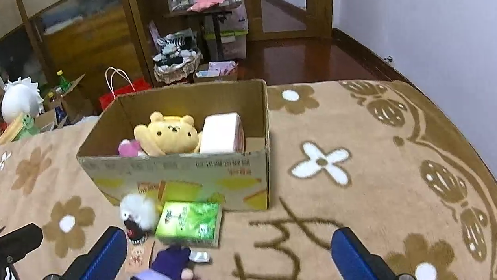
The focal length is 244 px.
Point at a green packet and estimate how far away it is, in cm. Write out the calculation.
Position in the image: (189, 223)
Opposite edges: (186, 246), (190, 201)
Size in pixels = √((190 − 186)² + (246 − 201)²) = 45 px
Physical size ≈ 5.5 cm
Depth = focal length × physical size ÷ size in pixels = 244 × 5.5 ÷ 45 = 29.8 cm
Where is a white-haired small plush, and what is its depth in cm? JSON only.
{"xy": [140, 213], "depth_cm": 29.1}
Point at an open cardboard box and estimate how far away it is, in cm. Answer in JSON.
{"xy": [190, 173], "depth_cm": 26.2}
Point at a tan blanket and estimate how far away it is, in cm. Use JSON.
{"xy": [367, 141], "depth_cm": 35.5}
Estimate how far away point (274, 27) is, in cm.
183.1
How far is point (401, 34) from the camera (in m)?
1.078
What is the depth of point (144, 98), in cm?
36.2
